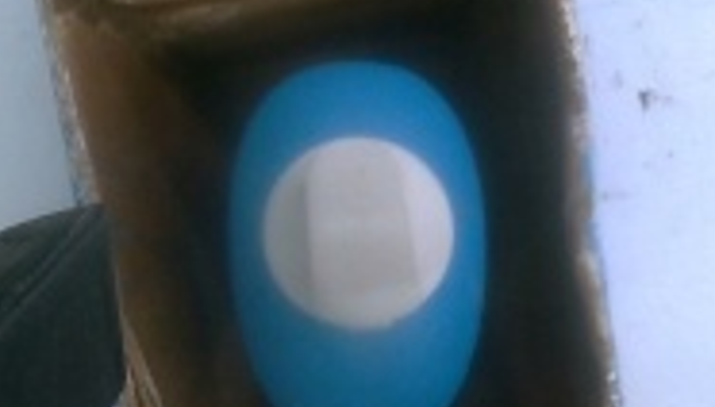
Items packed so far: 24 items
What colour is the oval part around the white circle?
Bright blue
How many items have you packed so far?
I have packed 24 items so far.
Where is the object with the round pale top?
It is inside the brown cardboard box.
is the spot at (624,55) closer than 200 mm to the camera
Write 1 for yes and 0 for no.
0
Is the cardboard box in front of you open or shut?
The cardboard box is open.
